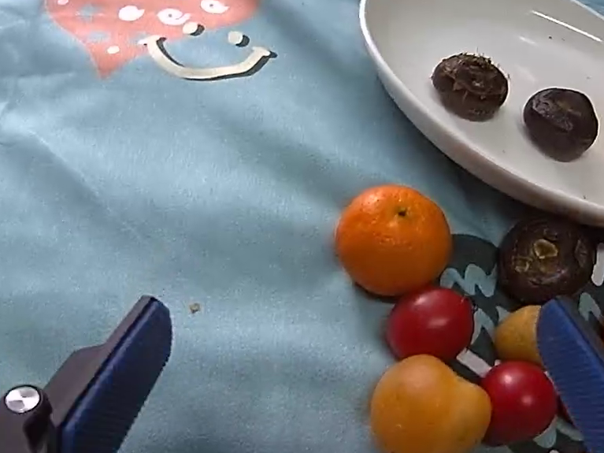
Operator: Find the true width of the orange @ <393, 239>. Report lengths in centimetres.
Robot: roughly 4 centimeters
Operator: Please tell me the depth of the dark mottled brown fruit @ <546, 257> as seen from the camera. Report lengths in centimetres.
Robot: roughly 19 centimeters
